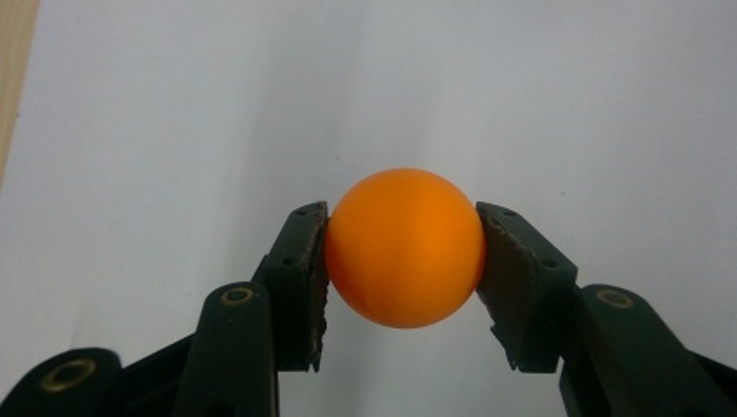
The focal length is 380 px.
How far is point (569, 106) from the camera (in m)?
0.205
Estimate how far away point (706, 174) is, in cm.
19.1
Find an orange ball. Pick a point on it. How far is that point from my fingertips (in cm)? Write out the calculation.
Where the fingertips would meet: pixel (400, 233), depth ≈ 11.4 cm
Orange ball: pixel (405, 244), depth ≈ 7.4 cm
Ahead = object depth − fingertip depth = 7.4 − 11.4 = -4.0 cm
Right of the fingertips ≈ -0.2 cm
Down from the fingertips ≈ 0.0 cm
Distance = √(ahead² + right² + down²) = √((-4.0)² + (-0.2)² + 0.0²) = 4.0 cm
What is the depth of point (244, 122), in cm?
24.0
